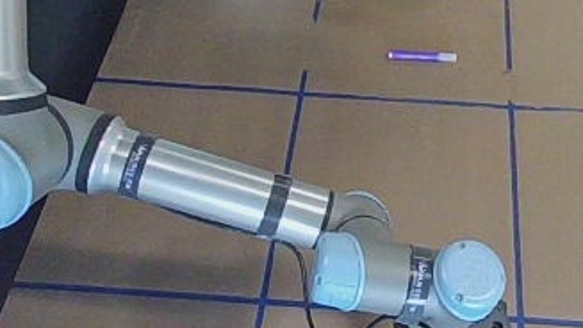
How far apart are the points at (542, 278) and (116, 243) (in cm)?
69.3
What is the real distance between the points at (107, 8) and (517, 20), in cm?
93.2
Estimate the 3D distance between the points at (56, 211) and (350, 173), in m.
0.500
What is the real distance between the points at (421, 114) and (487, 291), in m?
0.599
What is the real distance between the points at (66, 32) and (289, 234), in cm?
84.5
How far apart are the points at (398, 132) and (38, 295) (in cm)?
64.1
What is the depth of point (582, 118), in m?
1.222
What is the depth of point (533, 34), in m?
1.344
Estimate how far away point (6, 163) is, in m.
0.566
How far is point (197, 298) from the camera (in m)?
1.024
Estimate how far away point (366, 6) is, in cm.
139.1
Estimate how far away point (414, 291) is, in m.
0.666
